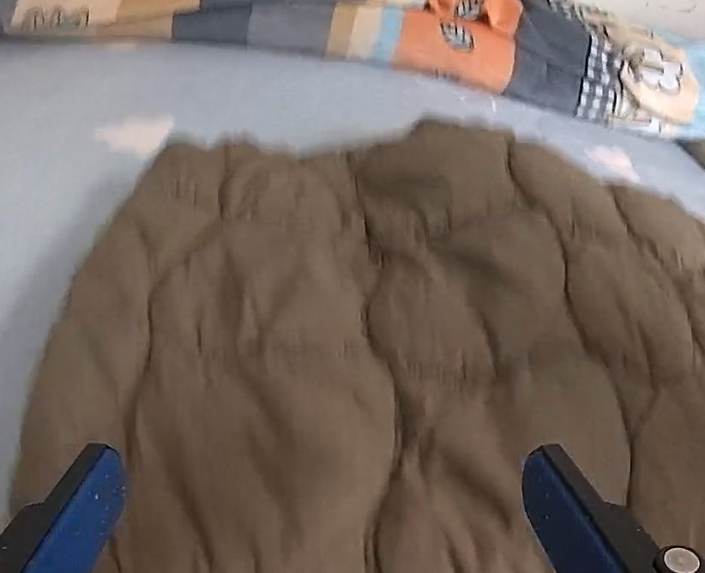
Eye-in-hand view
What distance separates pixel 390,85 from the camera in inches? Return JSON.
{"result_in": 25.6}
Can you tell how far pixel 258,185 is from the camera in inches? Return JSON.
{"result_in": 10.9}
Tell me how far it is between pixel 184,371 and pixel 528,316. Measure in inches. Return JSON.
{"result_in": 5.4}
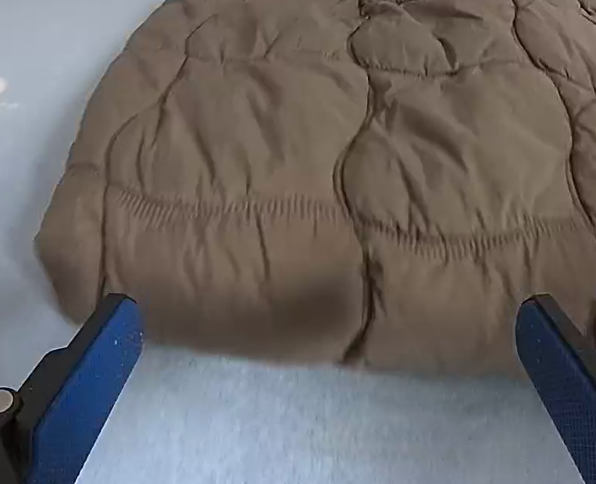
What distance separates pixel 192,3 from the camera in inches? Return JSON.
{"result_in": 10.6}
Can you tell how far pixel 422,438 is from the camera in inches? Return JSON.
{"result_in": 7.6}
Tell me how far it is between pixel 365,463 and pixel 192,3. Measure in inches. Return JSON.
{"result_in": 10.7}
